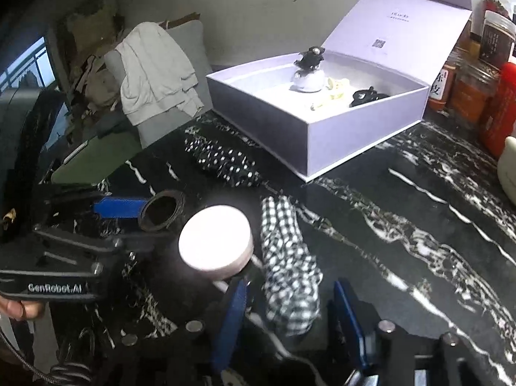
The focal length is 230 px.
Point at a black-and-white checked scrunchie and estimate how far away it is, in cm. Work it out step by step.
Pixel: (292, 273)
Edges: (264, 267), (316, 264)
Span in the image = √((316 − 264)² + (267 − 264)²) = 52 px
True span ≈ 3.1 cm
Distance from the camera = focal length × true span ÷ span in the image = 230 × 3.1 ÷ 52 = 13.7 cm
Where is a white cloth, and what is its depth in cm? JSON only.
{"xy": [159, 82], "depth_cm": 62.8}
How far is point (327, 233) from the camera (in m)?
0.166
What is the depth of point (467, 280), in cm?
13.3
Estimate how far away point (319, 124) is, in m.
0.160
